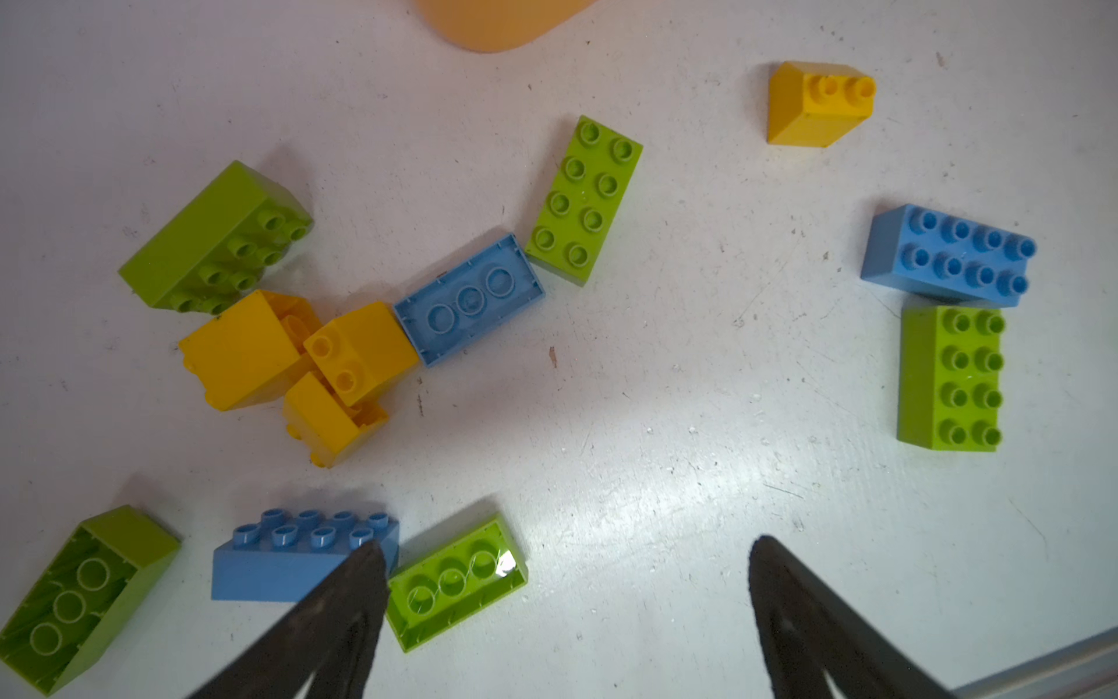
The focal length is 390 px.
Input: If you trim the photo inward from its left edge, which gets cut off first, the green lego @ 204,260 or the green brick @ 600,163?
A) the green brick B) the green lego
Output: B
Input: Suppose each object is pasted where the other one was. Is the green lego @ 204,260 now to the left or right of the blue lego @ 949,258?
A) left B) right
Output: B
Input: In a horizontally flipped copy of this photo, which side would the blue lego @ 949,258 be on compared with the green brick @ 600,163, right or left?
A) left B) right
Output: A
